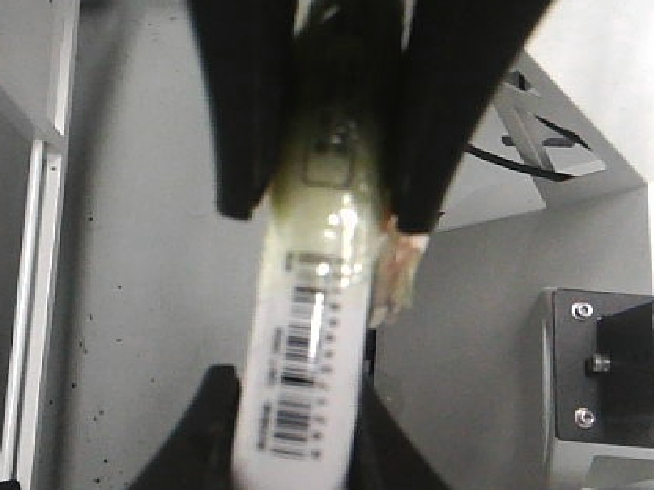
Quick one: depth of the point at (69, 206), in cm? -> 117.0cm.
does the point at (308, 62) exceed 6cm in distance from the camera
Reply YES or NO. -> YES.
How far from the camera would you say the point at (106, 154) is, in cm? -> It's 119.5cm away.
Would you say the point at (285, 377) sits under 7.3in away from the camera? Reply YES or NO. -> YES.
